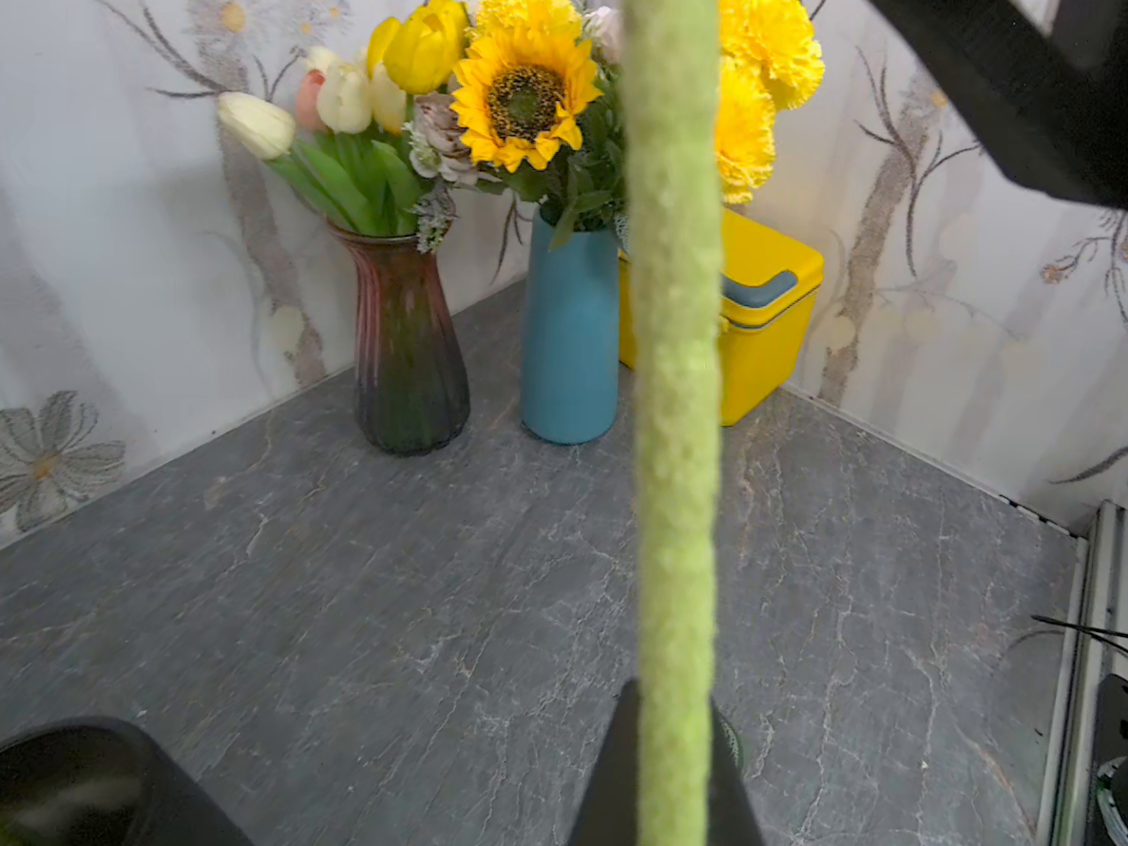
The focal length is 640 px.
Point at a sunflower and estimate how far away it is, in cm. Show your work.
Position in the image: (525, 73)
Edges: (516, 26), (537, 168)
Size in pixels = √((537 − 516)² + (168 − 26)²) = 144 px
Actual size ≈ 8.4 cm
Depth = focal length × actual size / size in pixels = 640 × 8.4 / 144 = 37.3 cm
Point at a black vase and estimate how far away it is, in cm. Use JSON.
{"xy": [83, 778], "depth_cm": 20.6}
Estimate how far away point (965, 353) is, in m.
0.690
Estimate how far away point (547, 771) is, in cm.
40.3
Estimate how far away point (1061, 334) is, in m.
0.630
